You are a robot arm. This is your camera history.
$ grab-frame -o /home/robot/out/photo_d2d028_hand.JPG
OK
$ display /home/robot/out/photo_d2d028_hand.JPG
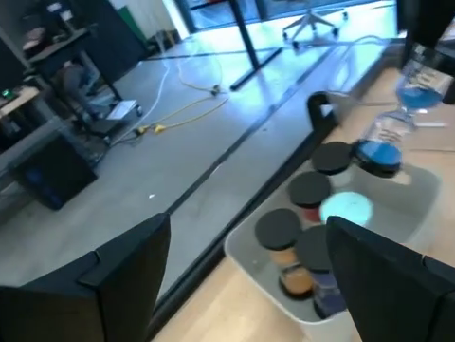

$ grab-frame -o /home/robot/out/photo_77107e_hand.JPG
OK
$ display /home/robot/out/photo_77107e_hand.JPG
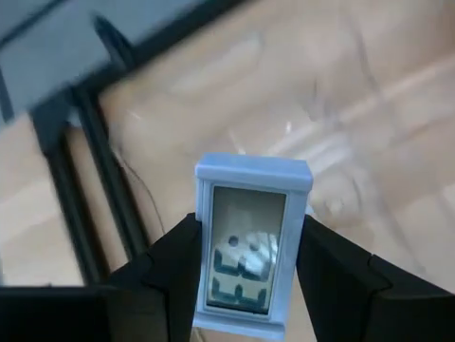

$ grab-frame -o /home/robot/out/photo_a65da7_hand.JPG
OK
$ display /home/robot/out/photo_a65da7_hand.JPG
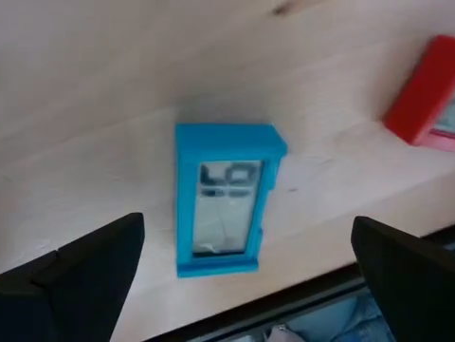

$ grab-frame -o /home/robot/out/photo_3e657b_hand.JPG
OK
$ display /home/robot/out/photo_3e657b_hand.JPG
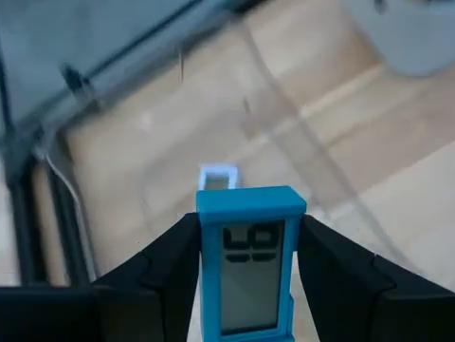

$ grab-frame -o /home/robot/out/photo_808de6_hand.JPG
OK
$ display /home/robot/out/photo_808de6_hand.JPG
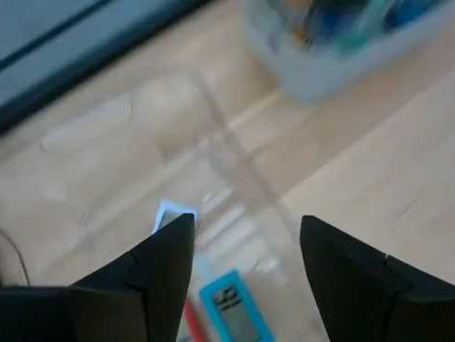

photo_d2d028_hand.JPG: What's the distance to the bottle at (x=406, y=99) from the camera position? 0.23 m
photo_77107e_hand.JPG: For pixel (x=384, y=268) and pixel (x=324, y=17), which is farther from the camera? pixel (x=324, y=17)
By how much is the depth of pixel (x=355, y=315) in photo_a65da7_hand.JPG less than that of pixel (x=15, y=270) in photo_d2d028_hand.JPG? 1.88 m
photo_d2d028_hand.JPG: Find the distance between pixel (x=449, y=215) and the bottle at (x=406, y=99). 0.19 m
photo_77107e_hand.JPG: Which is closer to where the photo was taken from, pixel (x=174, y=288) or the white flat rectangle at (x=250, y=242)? pixel (x=174, y=288)
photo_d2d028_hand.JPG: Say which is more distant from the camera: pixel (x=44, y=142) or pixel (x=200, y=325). pixel (x=44, y=142)
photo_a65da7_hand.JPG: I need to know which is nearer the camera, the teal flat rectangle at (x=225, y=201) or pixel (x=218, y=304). the teal flat rectangle at (x=225, y=201)
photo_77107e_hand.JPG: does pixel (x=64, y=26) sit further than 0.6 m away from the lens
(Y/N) Y
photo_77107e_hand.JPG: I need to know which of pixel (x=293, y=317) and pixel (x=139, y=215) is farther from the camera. pixel (x=139, y=215)
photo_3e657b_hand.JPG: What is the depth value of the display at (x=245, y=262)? 0.11 m
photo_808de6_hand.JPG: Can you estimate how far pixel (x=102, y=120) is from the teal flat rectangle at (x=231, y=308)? 0.23 m
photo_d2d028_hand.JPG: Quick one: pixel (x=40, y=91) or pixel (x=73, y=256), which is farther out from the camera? pixel (x=40, y=91)
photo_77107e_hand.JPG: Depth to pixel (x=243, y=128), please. 0.30 m
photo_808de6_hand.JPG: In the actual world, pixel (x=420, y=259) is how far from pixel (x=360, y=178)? 0.08 m
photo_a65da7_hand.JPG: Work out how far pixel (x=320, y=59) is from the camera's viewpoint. 0.10 m
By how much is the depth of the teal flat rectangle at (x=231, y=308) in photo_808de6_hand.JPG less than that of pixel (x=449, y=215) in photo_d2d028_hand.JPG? 0.11 m
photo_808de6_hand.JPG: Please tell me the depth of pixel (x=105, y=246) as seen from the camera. 0.28 m
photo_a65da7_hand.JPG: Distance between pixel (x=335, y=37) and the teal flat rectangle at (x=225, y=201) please 0.06 m
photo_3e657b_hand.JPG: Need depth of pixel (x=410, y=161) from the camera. 0.25 m
